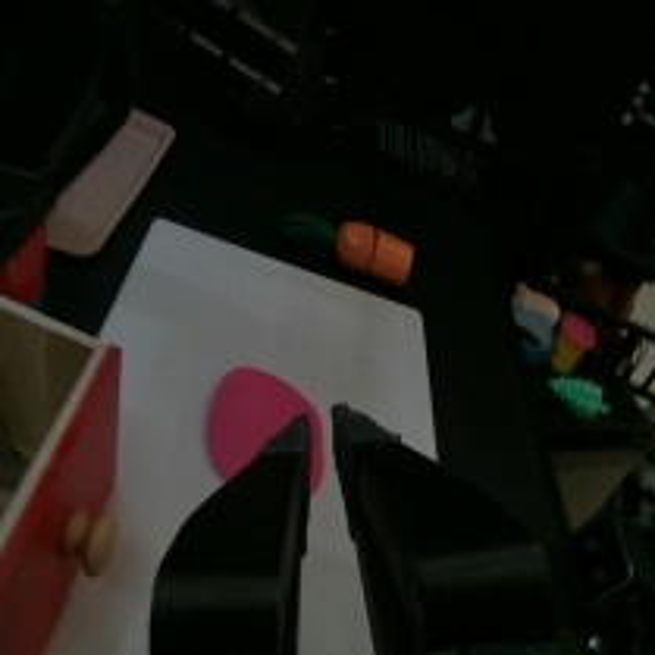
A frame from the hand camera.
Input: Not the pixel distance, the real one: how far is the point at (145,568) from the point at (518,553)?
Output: Around 23.0cm.
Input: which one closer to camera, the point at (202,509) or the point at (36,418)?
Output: The point at (202,509) is in front.
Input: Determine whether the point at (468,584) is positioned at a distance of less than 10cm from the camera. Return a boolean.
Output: True
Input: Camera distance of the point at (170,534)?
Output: I'd estimate 26.7cm.
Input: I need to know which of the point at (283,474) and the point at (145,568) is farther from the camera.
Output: The point at (145,568), it's more distant.
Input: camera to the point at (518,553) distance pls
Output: The depth is 7.3cm.
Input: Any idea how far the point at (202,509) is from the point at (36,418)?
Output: Around 18.5cm, point to point.
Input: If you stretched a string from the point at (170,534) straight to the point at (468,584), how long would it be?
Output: Roughly 23.2cm in a straight line.
